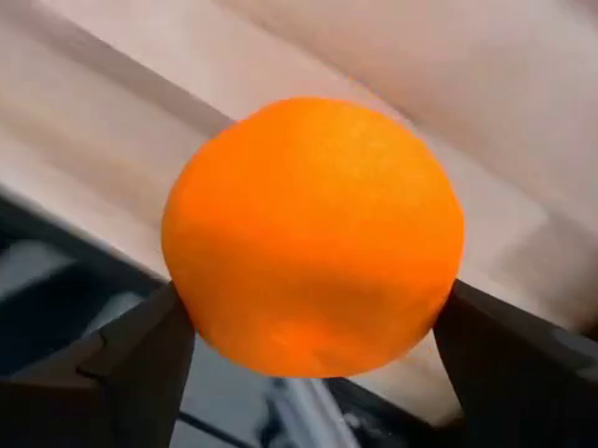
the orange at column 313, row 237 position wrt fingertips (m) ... 0.003 left, then 0.024 up, then 0.020 back
